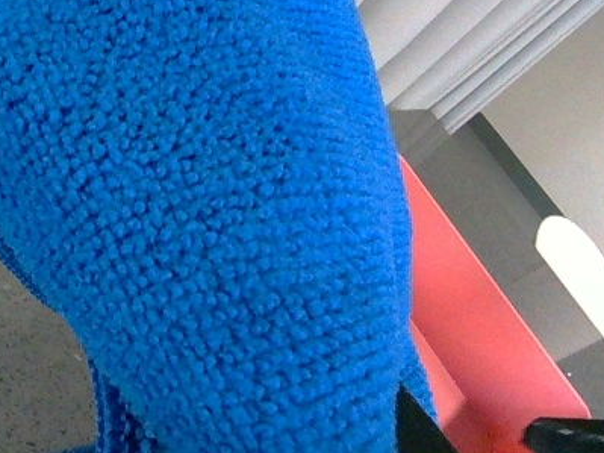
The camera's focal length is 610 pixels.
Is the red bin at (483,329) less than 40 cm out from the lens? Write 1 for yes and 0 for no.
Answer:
0
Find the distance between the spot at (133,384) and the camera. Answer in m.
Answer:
The depth is 0.07 m.
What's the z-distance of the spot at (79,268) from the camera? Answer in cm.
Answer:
The spot at (79,268) sits about 7 cm away.
